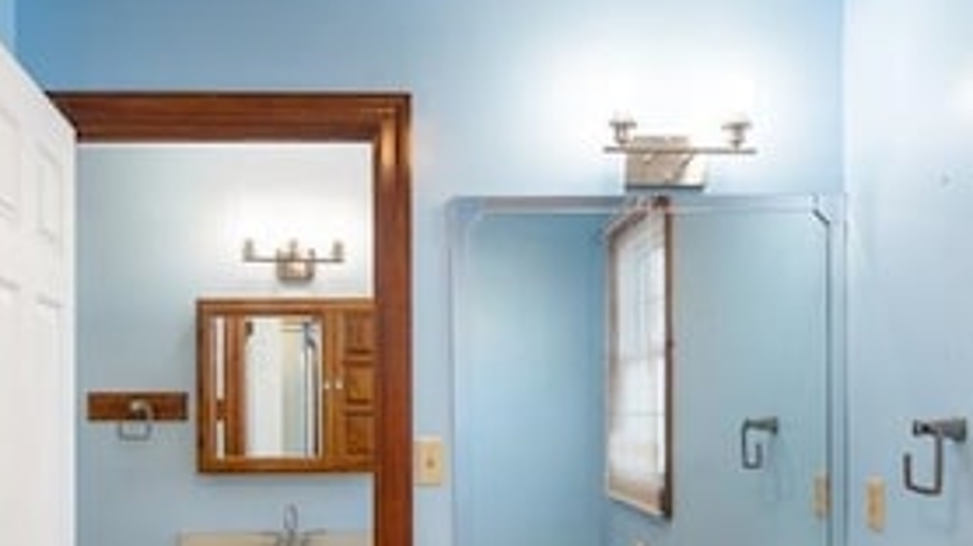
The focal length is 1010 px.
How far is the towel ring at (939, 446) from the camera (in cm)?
187.6
